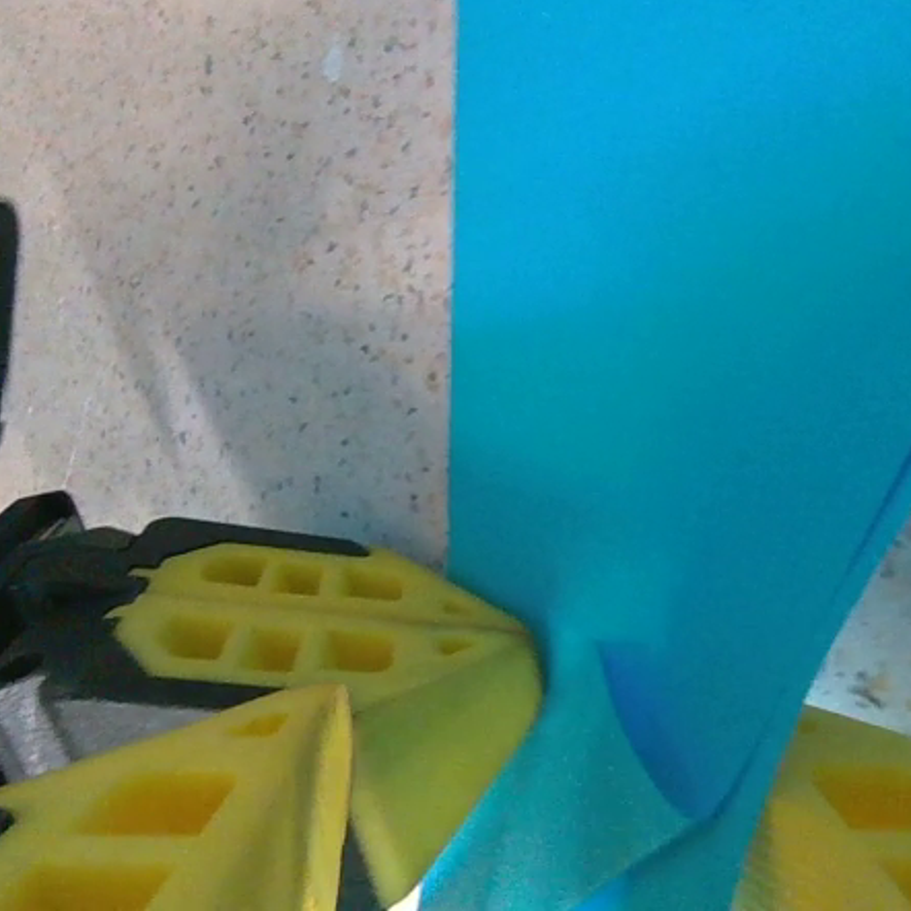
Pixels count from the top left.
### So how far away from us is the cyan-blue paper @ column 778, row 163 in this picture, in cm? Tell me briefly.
10.2 cm.

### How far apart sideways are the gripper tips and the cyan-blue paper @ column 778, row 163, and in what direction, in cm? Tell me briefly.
3.3 cm right, approximately.

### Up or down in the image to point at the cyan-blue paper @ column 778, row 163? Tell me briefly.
Needs to go up.

